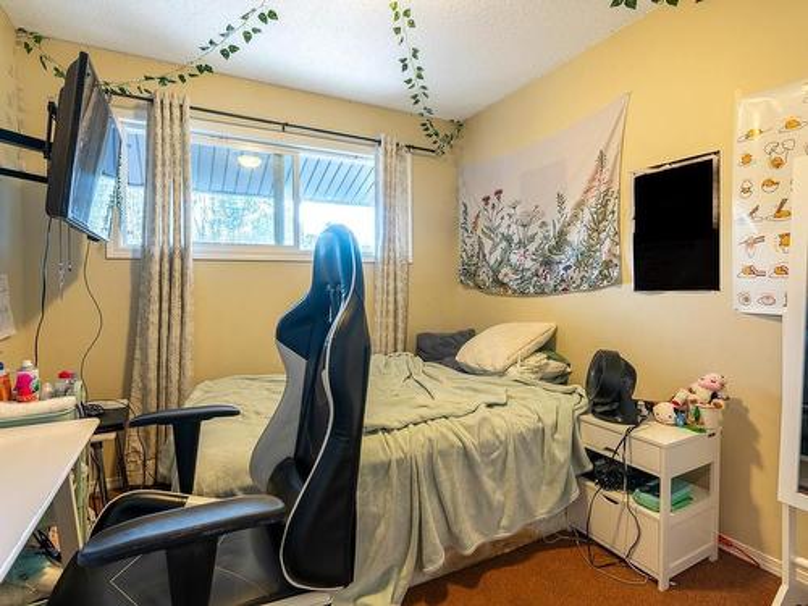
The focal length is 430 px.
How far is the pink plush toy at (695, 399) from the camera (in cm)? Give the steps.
Endpoints: (656, 421), (726, 381)
Physical size ≈ 33.5 cm
Size in pixels = sqrt((726 - 656)^2 + (421 - 381)^2) = 81 px
Depth = focal length * physical size / size in pixels = 430 * 33.5 / 81 = 177.8 cm
